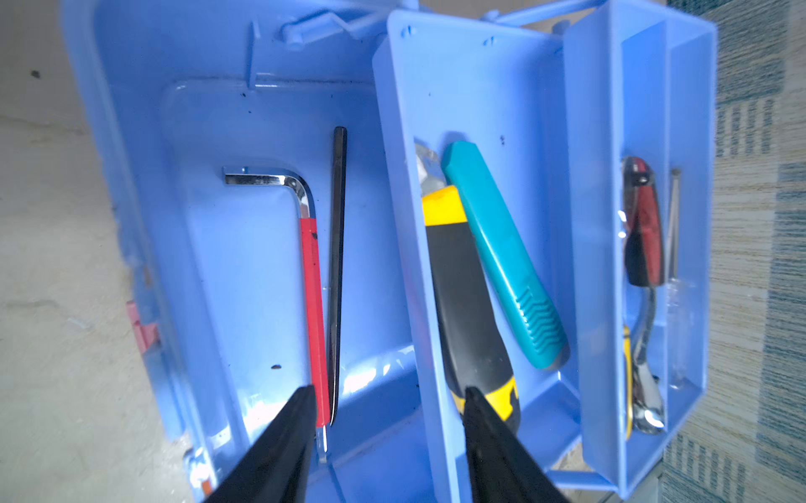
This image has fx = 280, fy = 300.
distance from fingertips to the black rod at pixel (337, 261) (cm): 11.4
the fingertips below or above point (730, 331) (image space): below
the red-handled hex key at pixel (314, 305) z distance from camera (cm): 18.8
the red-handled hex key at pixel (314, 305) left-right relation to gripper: left
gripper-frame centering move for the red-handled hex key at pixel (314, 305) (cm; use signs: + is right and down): (-4.8, 3.1)
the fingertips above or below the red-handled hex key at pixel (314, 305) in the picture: below
